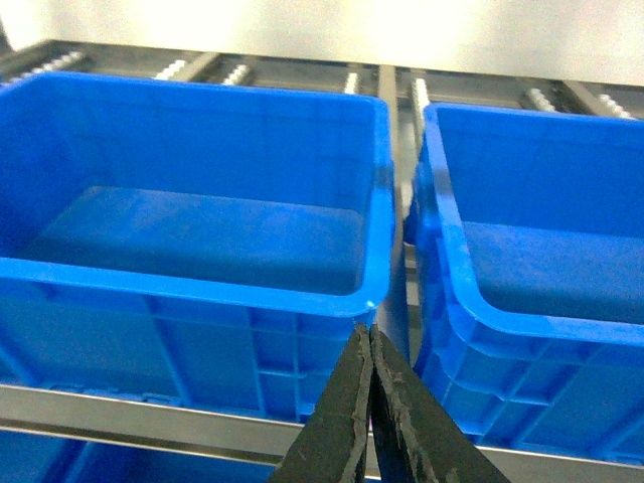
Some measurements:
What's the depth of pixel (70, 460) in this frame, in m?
0.685
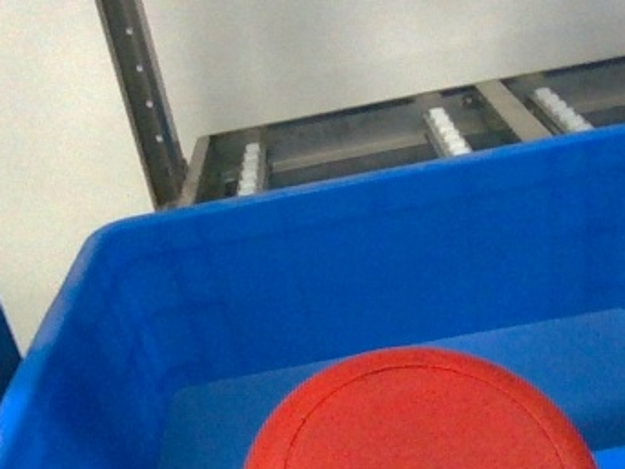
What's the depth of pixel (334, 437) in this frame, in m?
0.070
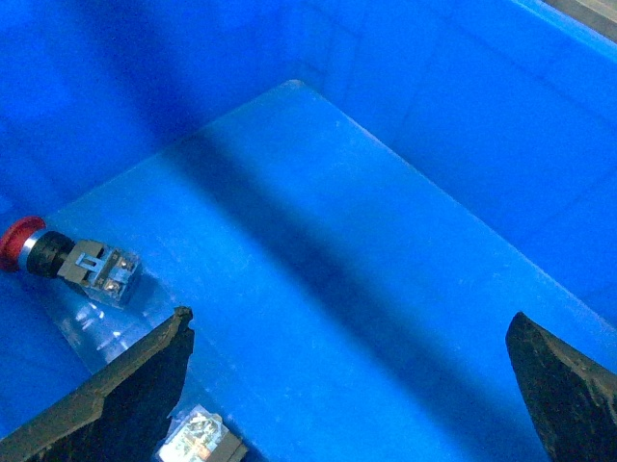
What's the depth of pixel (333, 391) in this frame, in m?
0.261
